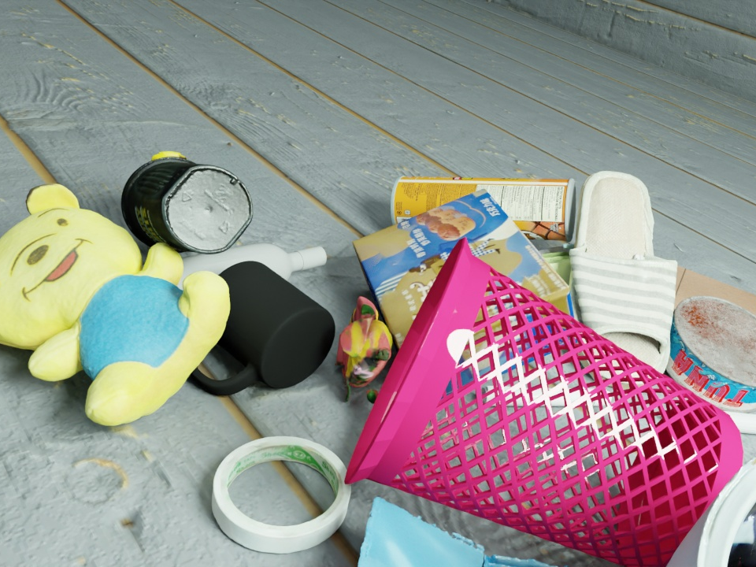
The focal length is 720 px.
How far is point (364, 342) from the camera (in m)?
0.600
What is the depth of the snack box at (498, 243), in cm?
69.7
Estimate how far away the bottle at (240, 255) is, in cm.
70.0
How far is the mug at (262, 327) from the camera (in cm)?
60.9
